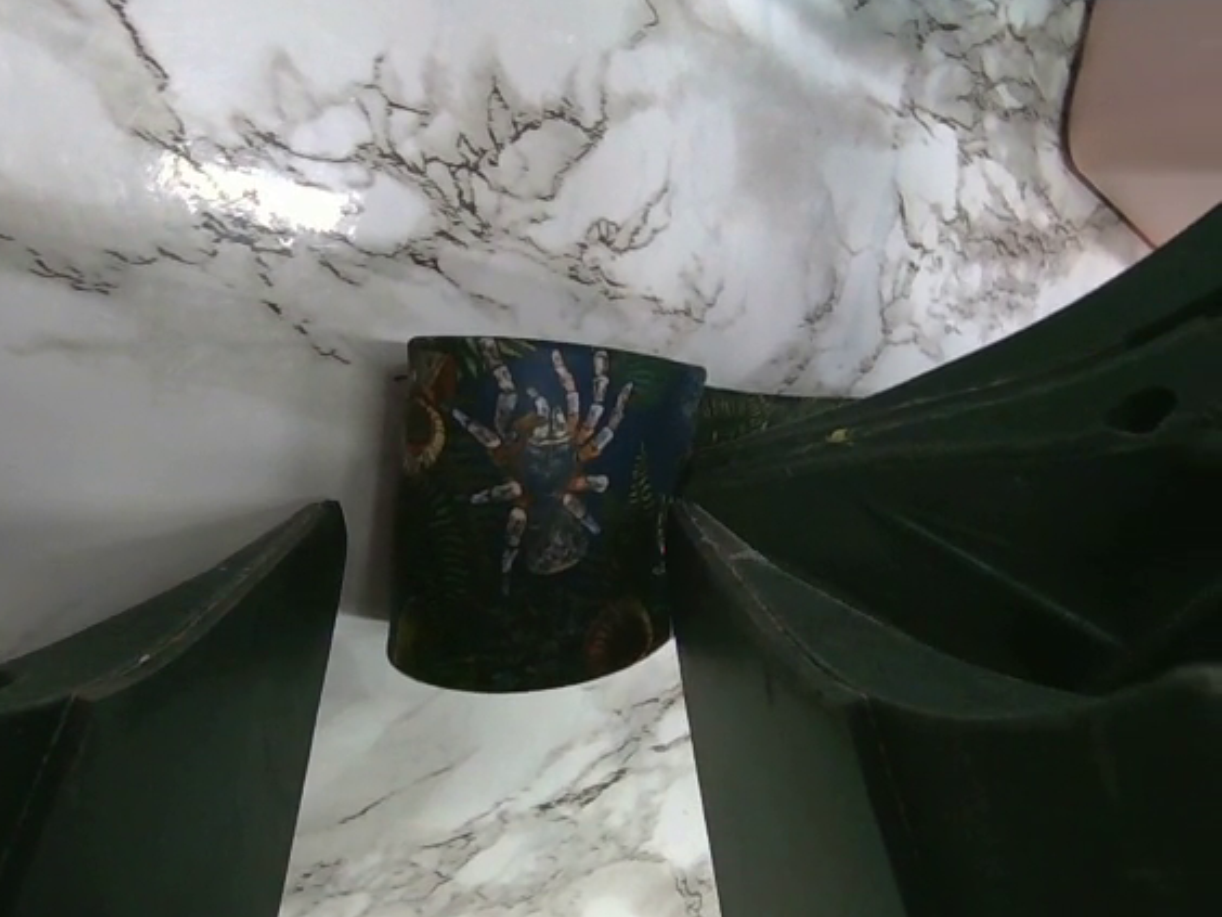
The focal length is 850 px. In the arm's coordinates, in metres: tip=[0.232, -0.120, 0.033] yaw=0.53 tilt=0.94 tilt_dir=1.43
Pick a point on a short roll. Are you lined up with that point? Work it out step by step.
Short roll: at (540, 506)
Where the gripper would land if lowered straight down: (498, 524)
Gap right in the picture ~ -0.006 m, ignoring height (the point only appears right of the landing spot because of the viewpoint)
Gap up in the picture ~ 0.009 m
Picture right, in the arm's axes = (cos(yaw), sin(yaw)) = (cos(0.53), sin(0.53)) = (0.863, 0.506)
Picture up, in the arm's axes = (-sin(yaw), cos(yaw)) = (-0.506, 0.863)
Move = gap right * picture right + gap up * picture up = -0.006 * (0.863, 0.506) + 0.009 * (-0.506, 0.863) = (-0.010, 0.005) m
Target = tip + move = (0.232, -0.120) + (-0.010, 0.005) = (0.222, -0.115) m
Length of the move = sqrt((-0.010)**2 + 0.005**2) = 0.011 m
Lined up (within 0.02 m)? 0.011 < 0.02, so yes
